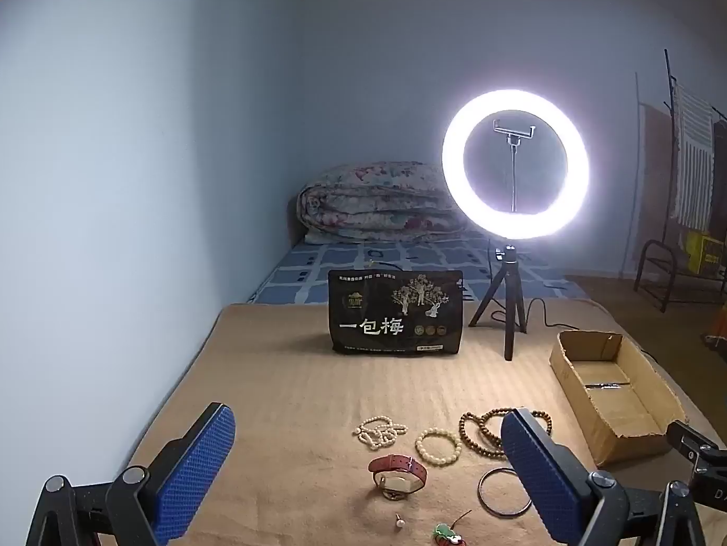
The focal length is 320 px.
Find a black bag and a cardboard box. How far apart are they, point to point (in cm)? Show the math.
Black bag: at (394, 313), depth ≈ 56.3 cm
Cardboard box: at (621, 400), depth ≈ 40.2 cm
Offset across the image ≈ 40.6 cm
Depth offset = 56.3 - 40.2 = 16.1 cm
Total distance = √(offset across the image² + depth offset²) = √(40.6² + 16.1²) = 43.7 cm
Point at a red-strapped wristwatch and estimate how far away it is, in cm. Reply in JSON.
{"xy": [385, 469], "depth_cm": 31.0}
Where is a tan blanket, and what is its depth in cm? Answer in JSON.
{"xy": [291, 504], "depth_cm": 31.5}
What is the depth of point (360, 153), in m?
1.497
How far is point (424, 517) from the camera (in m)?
0.299
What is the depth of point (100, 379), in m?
0.323
